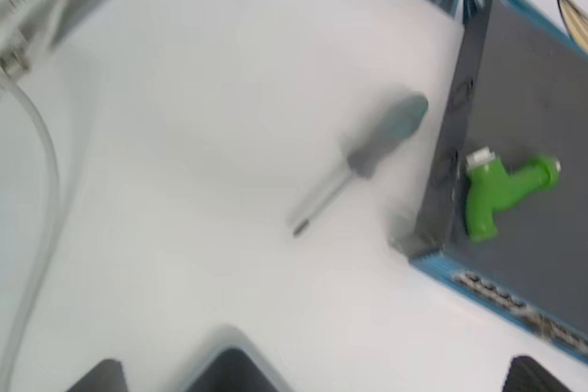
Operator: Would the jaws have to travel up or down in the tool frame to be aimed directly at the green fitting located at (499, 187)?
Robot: down
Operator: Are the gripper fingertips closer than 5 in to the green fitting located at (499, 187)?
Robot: no
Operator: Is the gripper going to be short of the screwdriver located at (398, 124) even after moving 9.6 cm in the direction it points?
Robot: yes
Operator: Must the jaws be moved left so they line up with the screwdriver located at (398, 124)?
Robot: no
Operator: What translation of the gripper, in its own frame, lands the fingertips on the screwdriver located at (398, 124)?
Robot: right 2.8 in, down 1.7 in, forward 9.4 in
